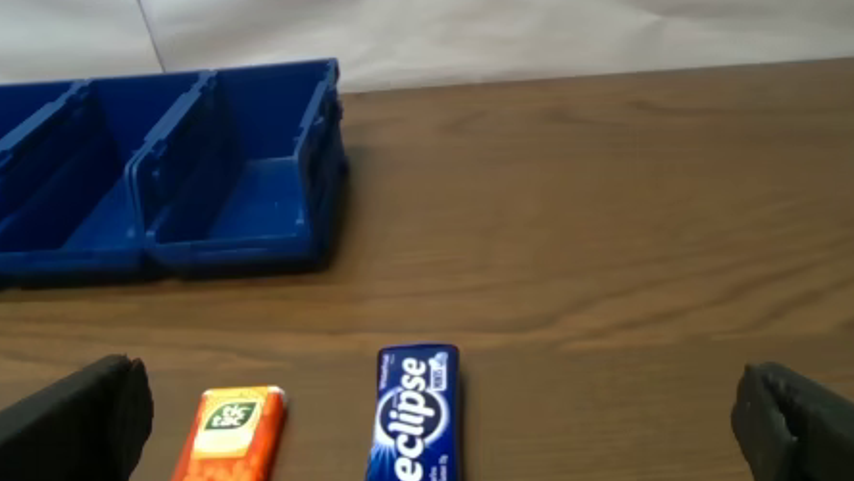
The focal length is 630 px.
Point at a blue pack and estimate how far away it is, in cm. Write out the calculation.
Location: (416, 441)
Edge pixels: (374, 427), (458, 427)
Size in the image = 458 - 374 = 84 px
Actual size ≈ 3.6 cm
Depth = focal length * actual size / size in the image = 630 * 3.6 / 84 = 27.0 cm
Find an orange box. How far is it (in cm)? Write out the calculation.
Location: (224, 470)
Edge pixels: (189, 439), (272, 462)
Size in the image = sqrt((272 - 189)^2 + (462 - 439)^2) = 86 px
Actual size ≈ 3.8 cm
Depth = focal length * actual size / size in the image = 630 * 3.8 / 86 = 27.8 cm
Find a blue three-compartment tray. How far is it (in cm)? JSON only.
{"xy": [158, 172], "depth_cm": 36.7}
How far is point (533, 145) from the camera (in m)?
0.51
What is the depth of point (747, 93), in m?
0.56
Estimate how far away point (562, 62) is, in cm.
60.7
